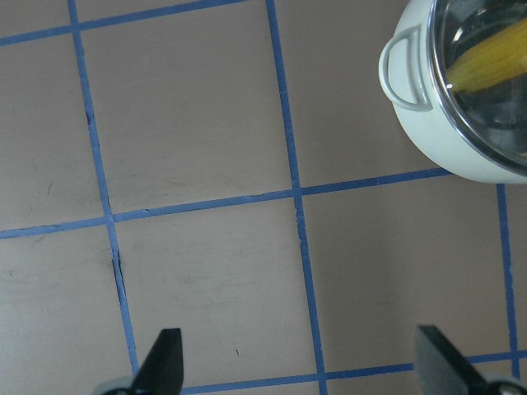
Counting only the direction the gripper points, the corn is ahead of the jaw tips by 21cm.
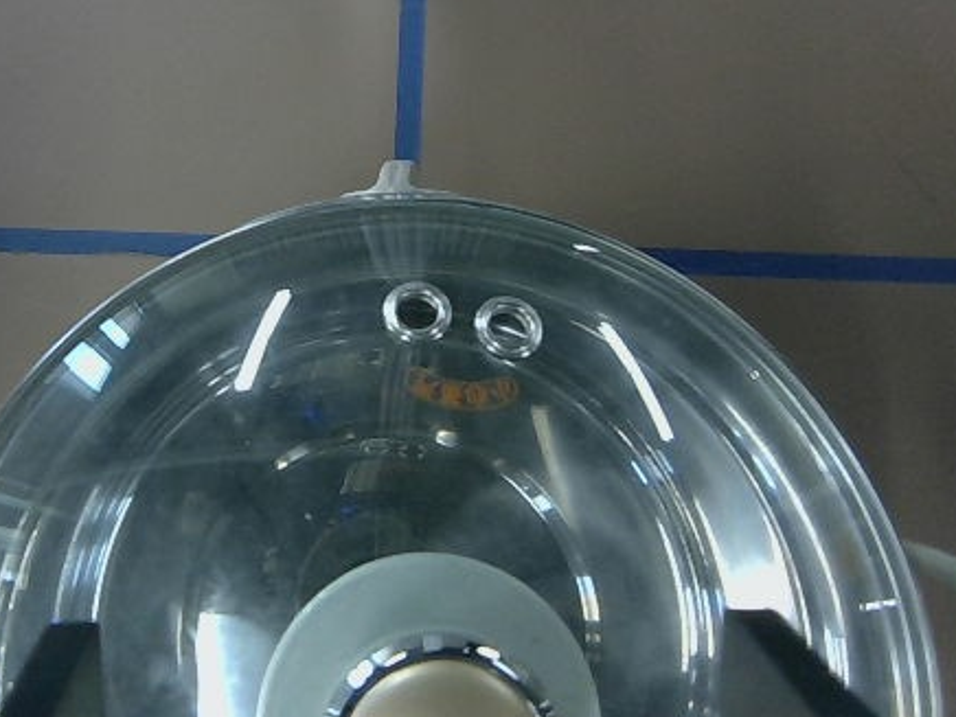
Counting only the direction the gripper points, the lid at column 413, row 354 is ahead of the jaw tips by 13cm.
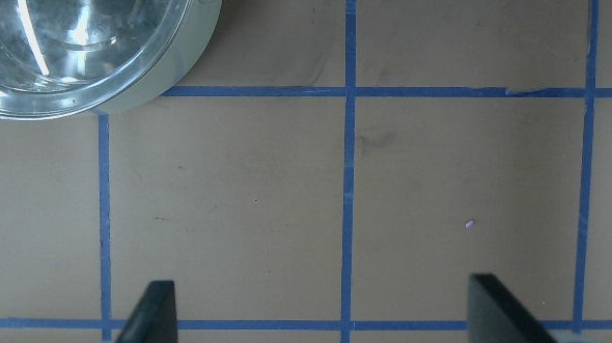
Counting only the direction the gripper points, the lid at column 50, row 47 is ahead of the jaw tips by 26cm.
